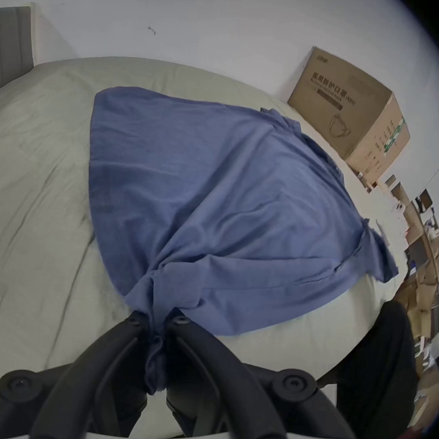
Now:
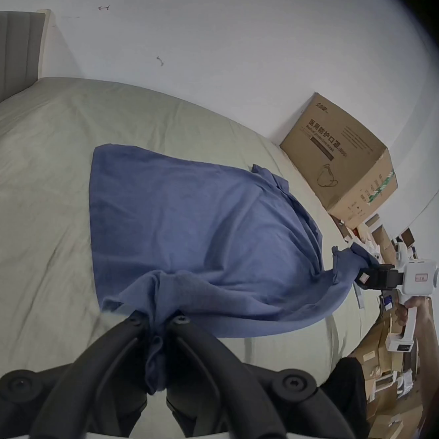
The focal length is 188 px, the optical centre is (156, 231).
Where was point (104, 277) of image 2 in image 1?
[108, 185]
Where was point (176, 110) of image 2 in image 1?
[175, 70]
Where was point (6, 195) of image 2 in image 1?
[8, 140]
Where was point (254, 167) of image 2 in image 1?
[262, 109]
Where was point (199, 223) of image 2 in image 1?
[211, 144]
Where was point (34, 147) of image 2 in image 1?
[36, 105]
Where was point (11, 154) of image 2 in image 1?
[13, 114]
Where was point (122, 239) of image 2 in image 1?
[127, 153]
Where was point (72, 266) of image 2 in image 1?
[72, 179]
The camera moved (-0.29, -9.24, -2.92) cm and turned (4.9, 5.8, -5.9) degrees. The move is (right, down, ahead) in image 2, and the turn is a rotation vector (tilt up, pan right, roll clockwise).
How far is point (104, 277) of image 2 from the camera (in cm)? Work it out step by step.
In image 1: (108, 185)
Lens distortion: small
With the camera's turn undone = (108, 185) rotated by (-4.9, -5.8, 5.9) degrees = (93, 195)
Shift in y = 195 - 277 = -82 px
Pixels from centre = 195 - 231 = -36 px
Depth = (focal length * move down - pixels from centre * move ahead) / shift = (188 * (-9.24) - (-36) * (-2.92)) / (-82) = (-1737.12 - 105.12) / (-82) = -1842.24 / (-82) = 22.5 cm
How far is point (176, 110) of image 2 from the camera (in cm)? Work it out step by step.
In image 1: (175, 70)
Lens distortion: too large to triangulate
Depth ~ 65.5 cm
